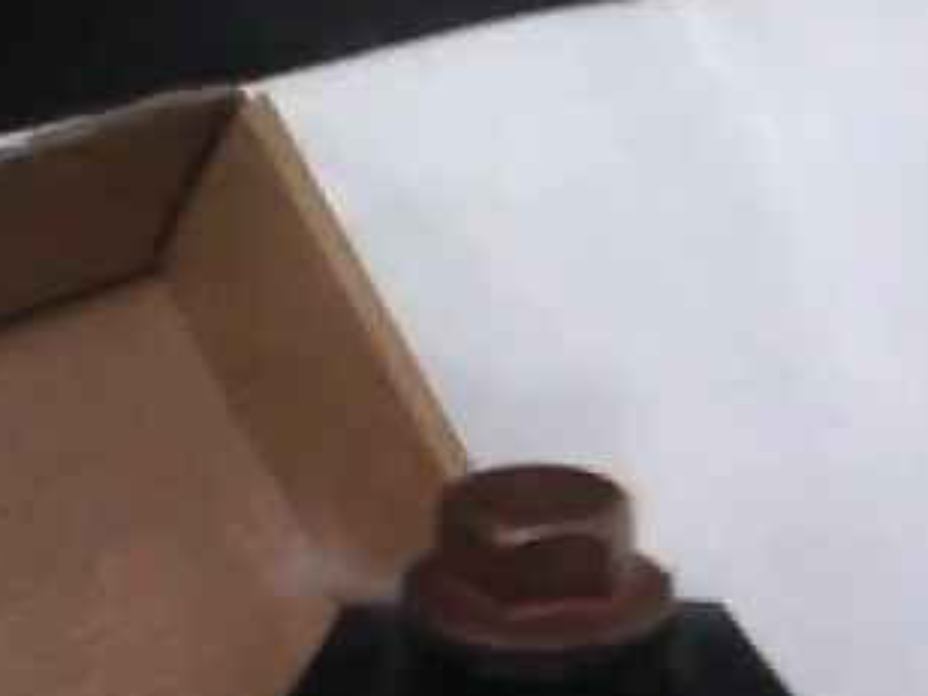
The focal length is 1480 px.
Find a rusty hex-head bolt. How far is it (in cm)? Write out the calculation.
Pixel: (531, 567)
Edges: (429, 557), (640, 557)
Size in the image = 640 − 429 = 211 px
True size ≈ 1.5 cm
Depth = focal length × true size / size in the image = 1480 × 1.5 / 211 = 10.5 cm
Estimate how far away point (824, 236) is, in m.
0.273
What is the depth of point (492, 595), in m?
0.103
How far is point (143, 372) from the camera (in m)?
0.212
